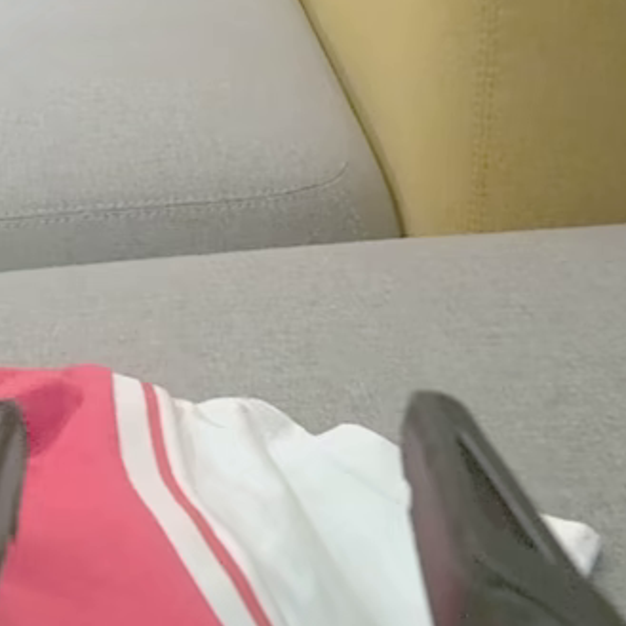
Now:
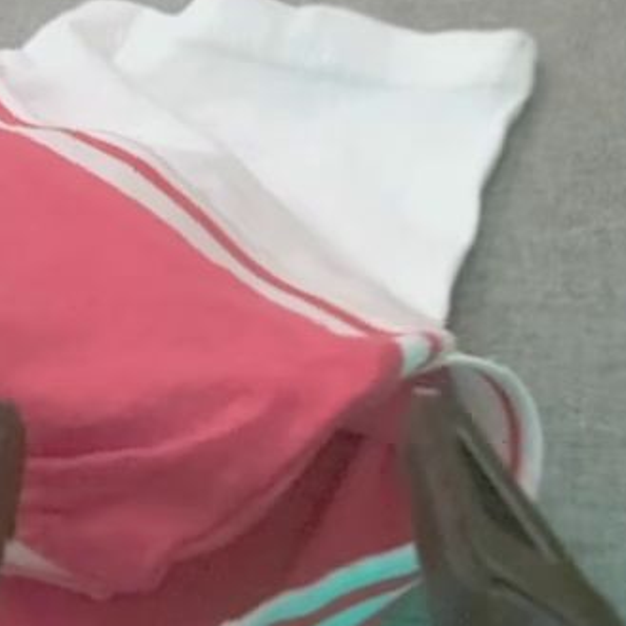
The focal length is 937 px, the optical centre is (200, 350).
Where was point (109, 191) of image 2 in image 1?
out of view
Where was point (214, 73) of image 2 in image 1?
out of view
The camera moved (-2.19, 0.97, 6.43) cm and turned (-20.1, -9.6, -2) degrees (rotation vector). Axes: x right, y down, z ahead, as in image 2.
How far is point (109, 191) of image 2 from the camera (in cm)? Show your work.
Same point in image 1: out of view, so can't triangulate
Estimated depth: about 14.8 cm
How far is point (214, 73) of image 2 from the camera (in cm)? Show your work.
Same point in image 1: out of view, so can't triangulate
Estimated depth: about 21.9 cm
